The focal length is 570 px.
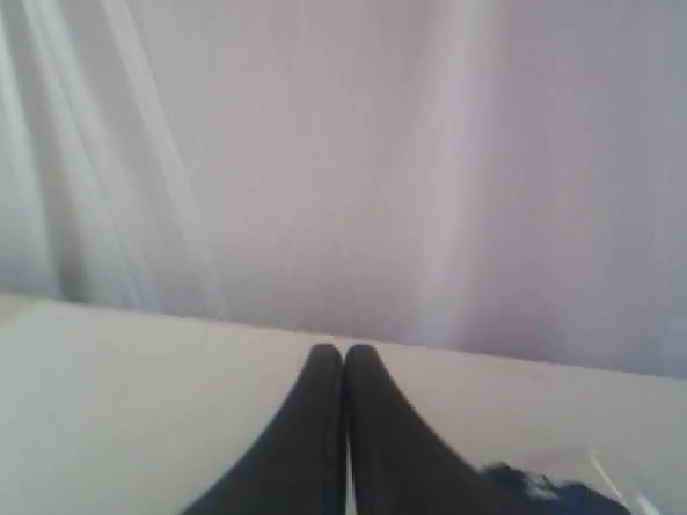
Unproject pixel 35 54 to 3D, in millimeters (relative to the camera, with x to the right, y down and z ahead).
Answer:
(-601, -395, 1099)

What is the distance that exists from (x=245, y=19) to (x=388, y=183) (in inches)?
13.24

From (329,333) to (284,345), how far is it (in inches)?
5.37

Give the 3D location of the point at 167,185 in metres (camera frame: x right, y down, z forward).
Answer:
(-0.345, -0.141, 1.110)

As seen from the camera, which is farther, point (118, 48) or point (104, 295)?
point (104, 295)

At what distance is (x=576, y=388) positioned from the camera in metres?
0.727

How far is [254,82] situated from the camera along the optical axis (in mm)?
914

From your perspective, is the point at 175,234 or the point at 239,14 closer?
the point at 239,14

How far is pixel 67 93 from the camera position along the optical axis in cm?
111.4

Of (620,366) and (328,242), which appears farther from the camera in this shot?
(328,242)

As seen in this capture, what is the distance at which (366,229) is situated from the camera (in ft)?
3.064

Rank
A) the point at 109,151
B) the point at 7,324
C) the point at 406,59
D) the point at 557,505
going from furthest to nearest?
the point at 7,324 → the point at 109,151 → the point at 406,59 → the point at 557,505

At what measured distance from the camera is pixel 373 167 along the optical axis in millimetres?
877

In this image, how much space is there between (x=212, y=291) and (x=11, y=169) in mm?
583

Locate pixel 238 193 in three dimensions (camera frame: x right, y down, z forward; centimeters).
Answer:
(-19.2, -11.6, 103.5)

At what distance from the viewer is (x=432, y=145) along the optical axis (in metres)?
0.813

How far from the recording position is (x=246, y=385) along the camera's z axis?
0.871m

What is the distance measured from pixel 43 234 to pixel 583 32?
4.060 feet

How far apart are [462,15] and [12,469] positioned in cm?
85.8

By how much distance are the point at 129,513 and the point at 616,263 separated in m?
0.682

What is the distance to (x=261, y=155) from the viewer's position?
97.2cm

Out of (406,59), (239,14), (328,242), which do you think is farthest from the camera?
(328,242)

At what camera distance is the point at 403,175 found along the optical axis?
858 millimetres
